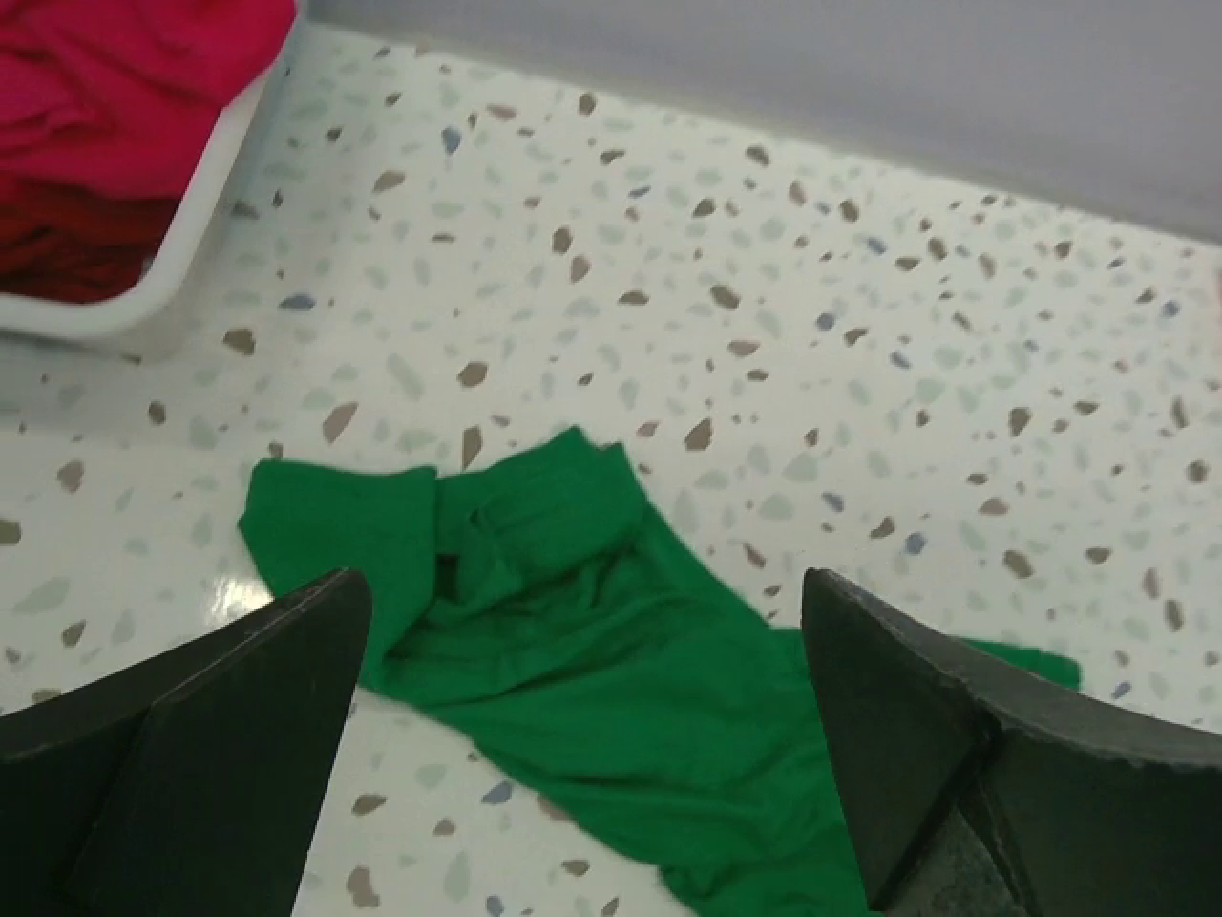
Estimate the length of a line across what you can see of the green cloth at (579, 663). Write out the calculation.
Physical size ~ 15.0 cm
Endpoints: (505, 773), (670, 531)
Apparent size = sqrt((670 - 505)**2 + (773 - 531)**2) = 293 px
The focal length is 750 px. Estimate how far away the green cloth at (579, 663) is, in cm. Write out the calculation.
Distance from the camera = focal length * physical size / apparent size = 750 * 15.0 / 293 = 38.4 cm
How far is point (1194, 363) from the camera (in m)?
0.554
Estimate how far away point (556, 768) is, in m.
0.351
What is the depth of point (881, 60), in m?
0.518
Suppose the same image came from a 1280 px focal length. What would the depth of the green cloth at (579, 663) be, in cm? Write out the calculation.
Distance from the camera = focal length * physical size / apparent size = 1280 * 15.0 / 293 = 65.5 cm
